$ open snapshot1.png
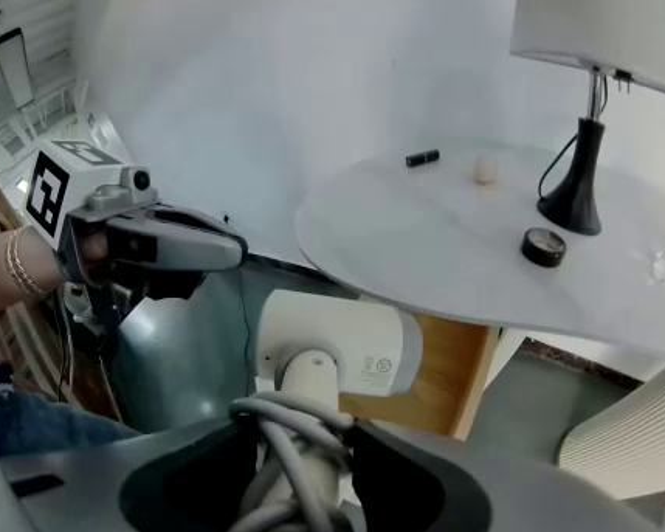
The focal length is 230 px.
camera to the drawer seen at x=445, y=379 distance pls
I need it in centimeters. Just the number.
36.7
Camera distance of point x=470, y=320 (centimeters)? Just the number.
19.3
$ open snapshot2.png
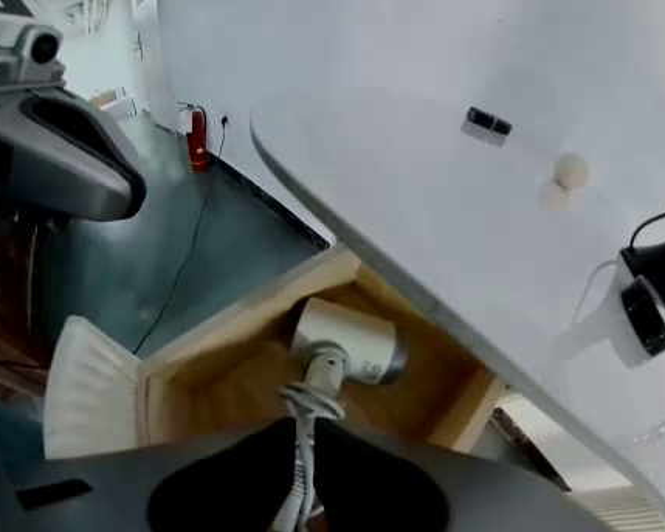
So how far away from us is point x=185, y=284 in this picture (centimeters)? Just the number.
101.2
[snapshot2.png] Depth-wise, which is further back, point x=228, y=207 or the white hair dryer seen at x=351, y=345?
point x=228, y=207
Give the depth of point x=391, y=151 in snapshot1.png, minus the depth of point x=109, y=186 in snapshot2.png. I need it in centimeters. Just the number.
67.5
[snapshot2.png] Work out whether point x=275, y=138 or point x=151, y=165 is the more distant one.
point x=151, y=165
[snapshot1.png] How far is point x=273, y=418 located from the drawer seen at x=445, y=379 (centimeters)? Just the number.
39.3
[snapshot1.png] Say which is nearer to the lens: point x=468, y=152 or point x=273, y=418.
point x=273, y=418
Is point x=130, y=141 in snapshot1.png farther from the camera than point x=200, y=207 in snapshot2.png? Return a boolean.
true
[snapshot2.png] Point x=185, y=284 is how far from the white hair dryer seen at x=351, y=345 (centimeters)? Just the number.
108.3
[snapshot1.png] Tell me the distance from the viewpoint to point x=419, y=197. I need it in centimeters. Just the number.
38.1
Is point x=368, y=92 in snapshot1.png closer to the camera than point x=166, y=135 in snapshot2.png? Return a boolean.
true
